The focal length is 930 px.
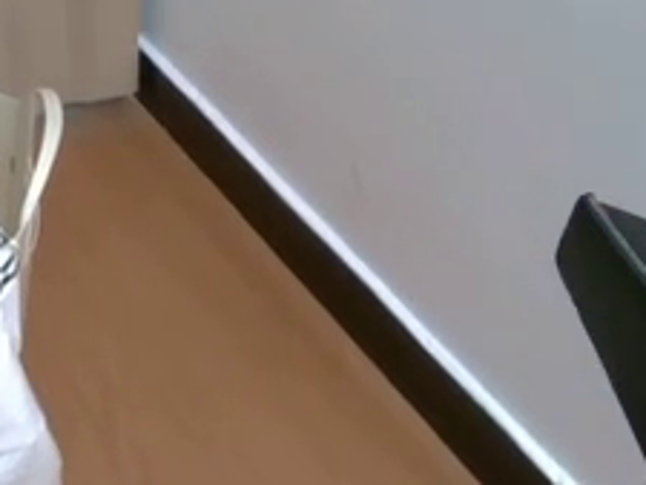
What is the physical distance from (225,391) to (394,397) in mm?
193

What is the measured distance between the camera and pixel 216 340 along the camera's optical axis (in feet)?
3.594

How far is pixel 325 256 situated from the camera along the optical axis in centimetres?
111.9

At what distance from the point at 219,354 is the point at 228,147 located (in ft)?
0.981

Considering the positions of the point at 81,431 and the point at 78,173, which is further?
the point at 78,173

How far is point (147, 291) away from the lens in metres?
1.137

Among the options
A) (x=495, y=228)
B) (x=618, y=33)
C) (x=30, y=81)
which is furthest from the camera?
(x=30, y=81)

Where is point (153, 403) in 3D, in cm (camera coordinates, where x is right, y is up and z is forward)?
(-19.1, -17.9, 101.4)

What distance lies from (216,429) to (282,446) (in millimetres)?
74

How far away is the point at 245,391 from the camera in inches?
41.32

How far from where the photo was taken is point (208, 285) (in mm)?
1161

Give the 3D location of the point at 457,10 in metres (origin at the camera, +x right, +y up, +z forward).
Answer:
(0.111, 0.201, 0.842)

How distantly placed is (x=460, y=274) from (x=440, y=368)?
121 mm

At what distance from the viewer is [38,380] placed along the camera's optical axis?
1007mm

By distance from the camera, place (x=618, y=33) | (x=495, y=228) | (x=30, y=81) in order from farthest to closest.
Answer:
(x=30, y=81)
(x=495, y=228)
(x=618, y=33)

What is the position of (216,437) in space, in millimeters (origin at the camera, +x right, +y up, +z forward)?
(-118, -212, 997)

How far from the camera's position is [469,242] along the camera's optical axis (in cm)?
92.6

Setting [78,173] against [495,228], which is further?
[78,173]

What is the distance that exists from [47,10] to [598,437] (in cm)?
84.8

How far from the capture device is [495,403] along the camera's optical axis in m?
0.967

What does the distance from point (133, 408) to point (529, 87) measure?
20.75 inches

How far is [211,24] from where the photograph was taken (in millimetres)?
1183

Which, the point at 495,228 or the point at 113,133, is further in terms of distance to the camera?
the point at 113,133
